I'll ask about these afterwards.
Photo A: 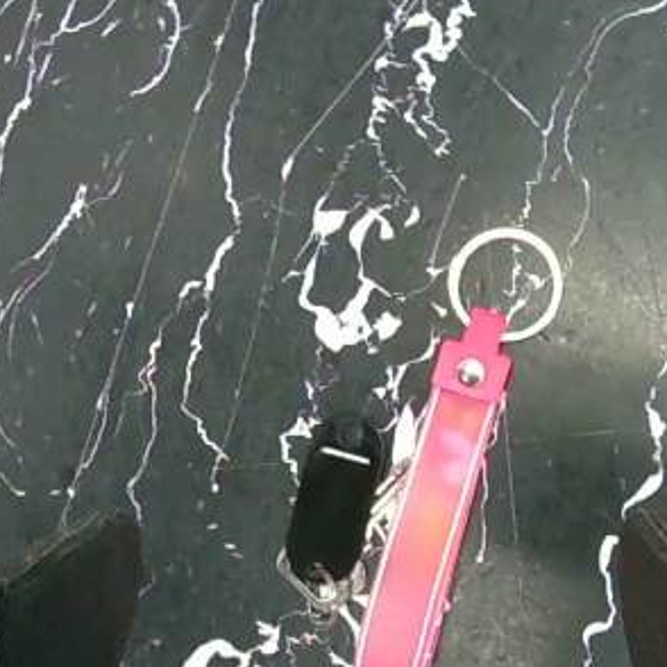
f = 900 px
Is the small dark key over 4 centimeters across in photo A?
Nope.
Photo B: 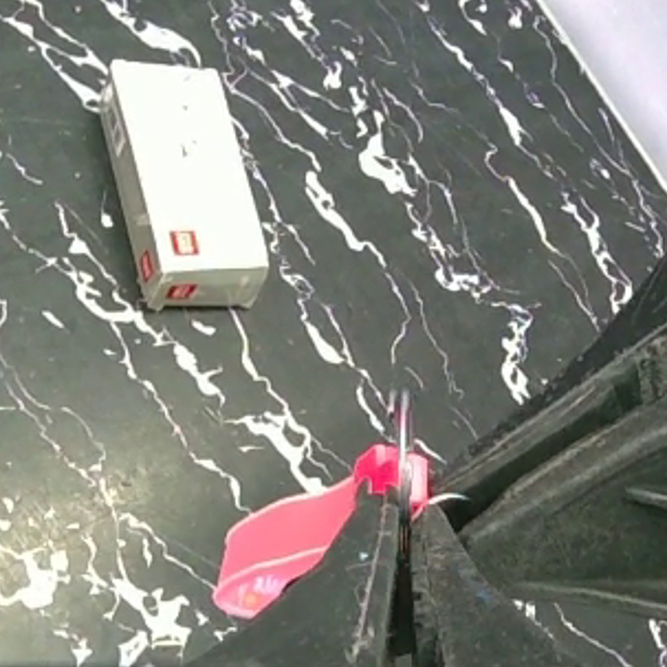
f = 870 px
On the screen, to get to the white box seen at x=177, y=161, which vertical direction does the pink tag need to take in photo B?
up
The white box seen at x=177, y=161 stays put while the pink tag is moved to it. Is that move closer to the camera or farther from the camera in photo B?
farther
